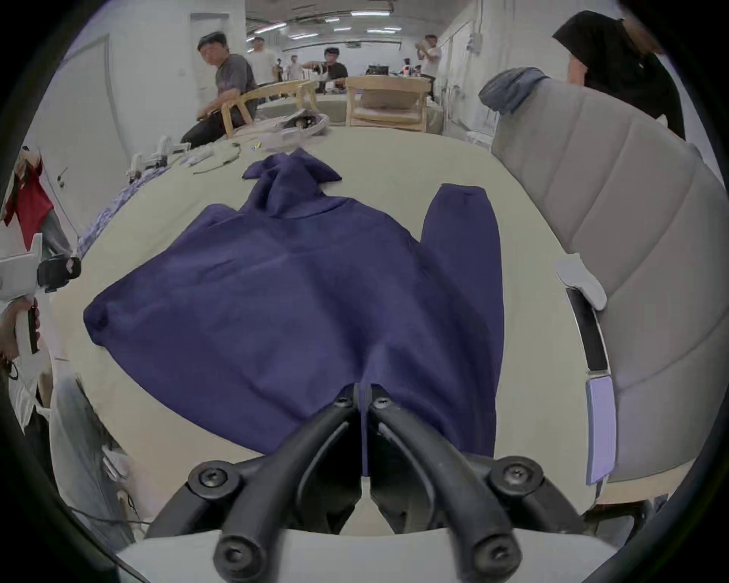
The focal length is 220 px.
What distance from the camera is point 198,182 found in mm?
467

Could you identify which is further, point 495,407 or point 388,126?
point 388,126

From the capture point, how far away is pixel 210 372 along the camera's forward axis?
17.6 centimetres

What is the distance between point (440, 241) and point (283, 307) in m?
0.232

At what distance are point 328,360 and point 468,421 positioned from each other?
139 millimetres

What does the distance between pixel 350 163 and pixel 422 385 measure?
0.509m

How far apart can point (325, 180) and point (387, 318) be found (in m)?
0.346

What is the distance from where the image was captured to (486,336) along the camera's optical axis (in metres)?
0.215

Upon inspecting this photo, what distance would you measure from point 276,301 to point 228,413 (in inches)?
4.94

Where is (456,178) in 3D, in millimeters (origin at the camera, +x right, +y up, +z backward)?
(227, 281, -456)

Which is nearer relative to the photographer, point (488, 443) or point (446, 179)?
point (488, 443)

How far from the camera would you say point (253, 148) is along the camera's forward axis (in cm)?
60.3

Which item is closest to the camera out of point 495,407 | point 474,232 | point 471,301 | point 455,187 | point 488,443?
point 488,443

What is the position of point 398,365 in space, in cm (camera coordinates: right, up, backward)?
(2.7, -6.0, -16.8)

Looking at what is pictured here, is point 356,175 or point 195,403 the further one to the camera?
point 356,175

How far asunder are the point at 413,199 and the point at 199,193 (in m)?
0.540

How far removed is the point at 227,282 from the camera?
229 mm

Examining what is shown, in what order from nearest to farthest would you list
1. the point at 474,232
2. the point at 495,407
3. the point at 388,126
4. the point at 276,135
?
1. the point at 495,407
2. the point at 474,232
3. the point at 276,135
4. the point at 388,126

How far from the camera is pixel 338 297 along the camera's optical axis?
0.217 m

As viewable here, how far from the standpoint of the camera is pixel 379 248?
0.885ft

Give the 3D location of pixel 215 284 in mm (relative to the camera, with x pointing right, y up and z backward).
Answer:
(-184, 10, -227)

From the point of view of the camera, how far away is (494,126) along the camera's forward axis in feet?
7.328

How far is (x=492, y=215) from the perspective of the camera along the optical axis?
1.164 ft
